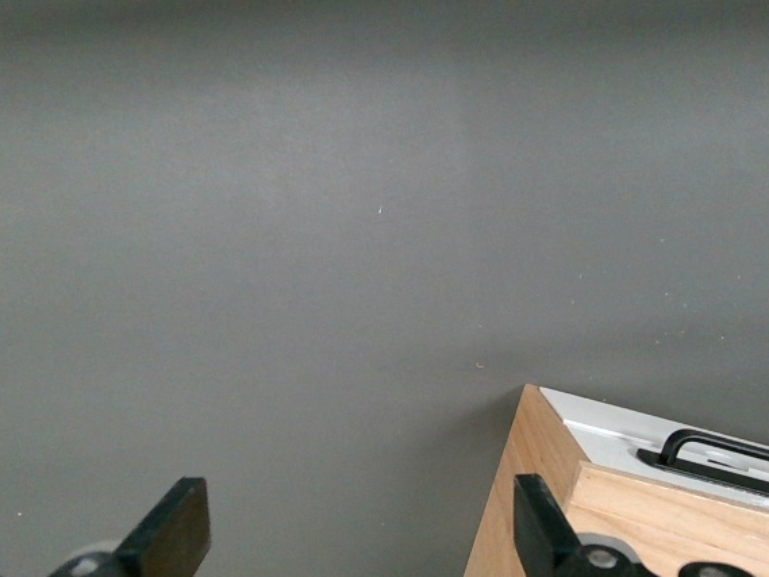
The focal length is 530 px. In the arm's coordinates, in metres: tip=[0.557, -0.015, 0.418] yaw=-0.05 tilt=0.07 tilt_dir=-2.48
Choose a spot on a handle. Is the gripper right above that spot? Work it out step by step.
Handle: pixel (746, 450)
Where the gripper would land: (406, 318)
Gap right in the image: about 0.289 m
Gap up in the image: about -0.093 m
Image right, in the arm's axes = (cos(yaw), sin(yaw)) = (cos(-0.05), sin(-0.05)) = (0.999, -0.050)
Image up, in the arm's axes = (-sin(yaw), cos(yaw)) = (0.050, 0.999)
Move = gap right * image right + gap up * image up = 0.289 * (0.999, -0.050) + (-0.093) * (0.050, 0.999) = (0.284, -0.107) m
New position = tip + move = (0.557, -0.015) + (0.284, -0.107) = (0.841, -0.122) m
Distance to move = sqrt(0.284^2 + (-0.107)^2) = 0.303 m
Lined up (within 0.02 m)? 0.303 >= 0.02, so no
